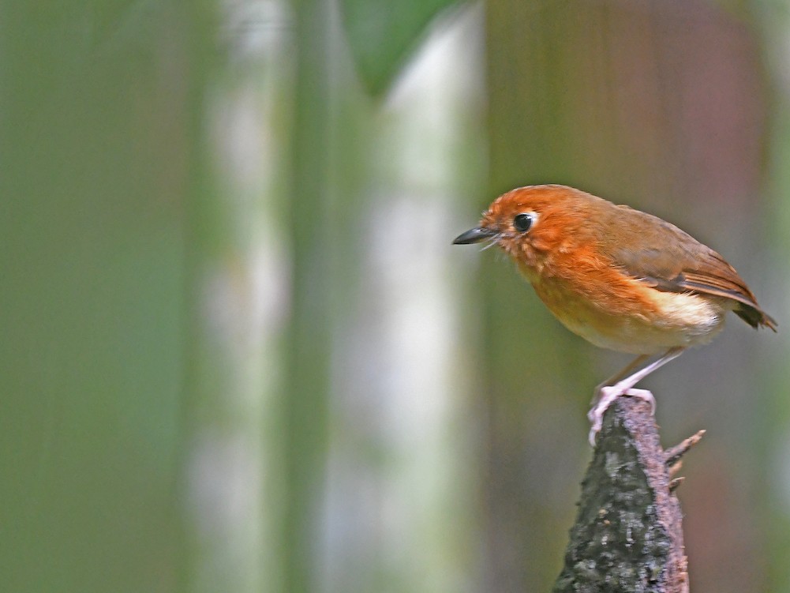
Please compute the straight-line distance between the wooden stump located at (x=629, y=511) and the bird located at (x=615, y=279). (Unit: mm)
Best guess: 83mm.
